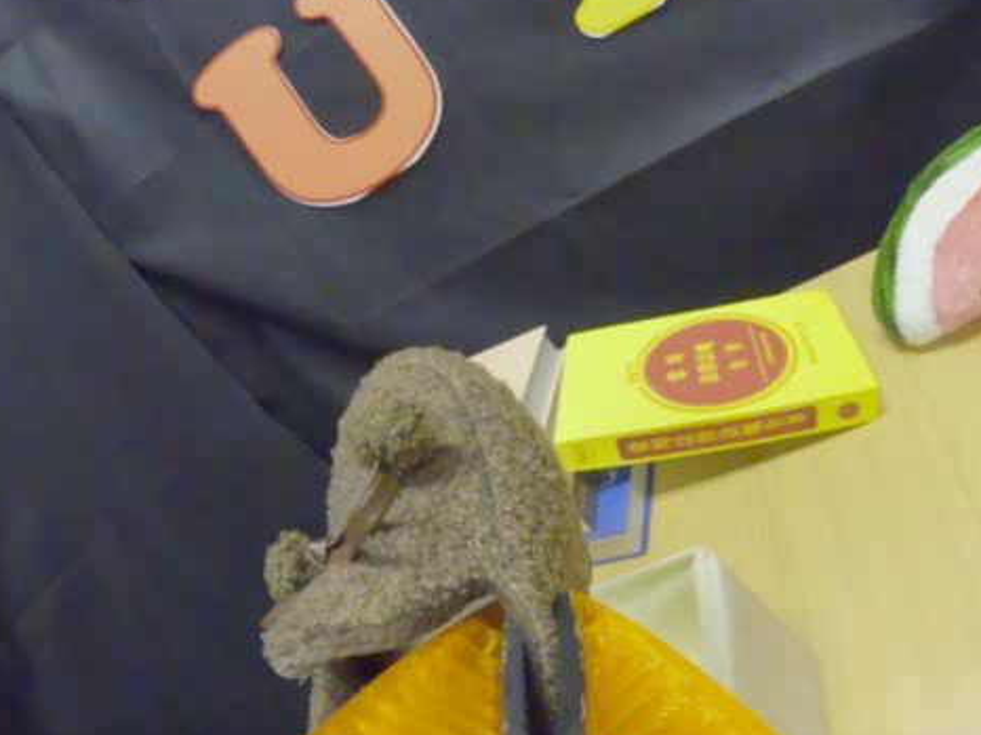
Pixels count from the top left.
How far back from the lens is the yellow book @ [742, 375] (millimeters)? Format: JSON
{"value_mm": 561}
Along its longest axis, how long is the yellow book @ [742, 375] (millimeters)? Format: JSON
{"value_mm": 270}
